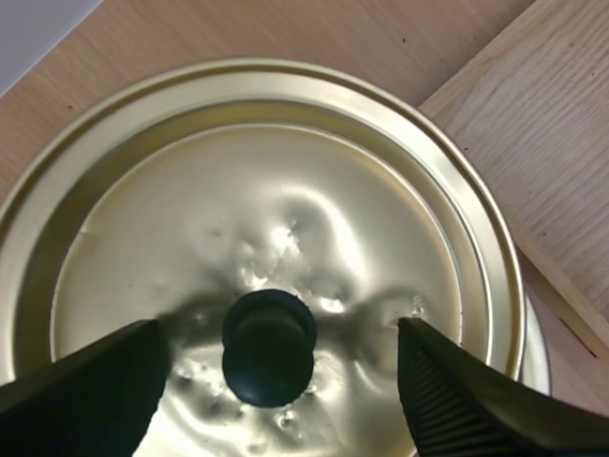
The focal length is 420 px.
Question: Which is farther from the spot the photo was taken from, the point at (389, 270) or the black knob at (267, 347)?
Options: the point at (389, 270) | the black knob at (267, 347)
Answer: the point at (389, 270)

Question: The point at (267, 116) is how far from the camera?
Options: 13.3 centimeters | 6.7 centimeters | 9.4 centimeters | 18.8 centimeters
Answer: 13.3 centimeters

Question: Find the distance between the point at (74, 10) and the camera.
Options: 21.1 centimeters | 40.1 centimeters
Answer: 21.1 centimeters

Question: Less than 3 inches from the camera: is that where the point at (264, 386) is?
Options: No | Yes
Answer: No

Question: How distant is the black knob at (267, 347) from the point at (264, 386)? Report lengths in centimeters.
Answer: 1.0 centimeters

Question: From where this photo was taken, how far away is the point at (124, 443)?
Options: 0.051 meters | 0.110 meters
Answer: 0.110 meters

